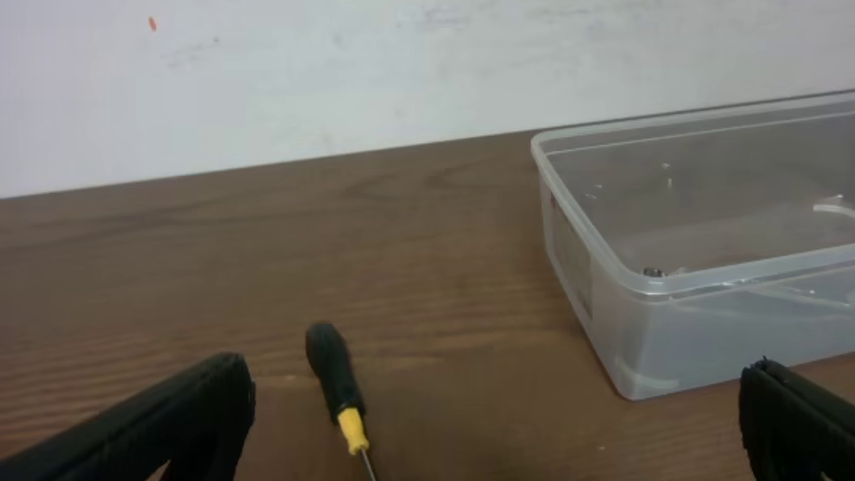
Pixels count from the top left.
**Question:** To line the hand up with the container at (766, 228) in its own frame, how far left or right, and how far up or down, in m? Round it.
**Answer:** 0.23 metres to the right, 0.13 metres down

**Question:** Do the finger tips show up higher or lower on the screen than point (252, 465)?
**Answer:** higher

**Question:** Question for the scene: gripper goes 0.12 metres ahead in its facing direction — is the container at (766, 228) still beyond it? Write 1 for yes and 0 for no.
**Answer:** 1

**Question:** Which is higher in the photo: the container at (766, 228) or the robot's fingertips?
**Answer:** the container at (766, 228)

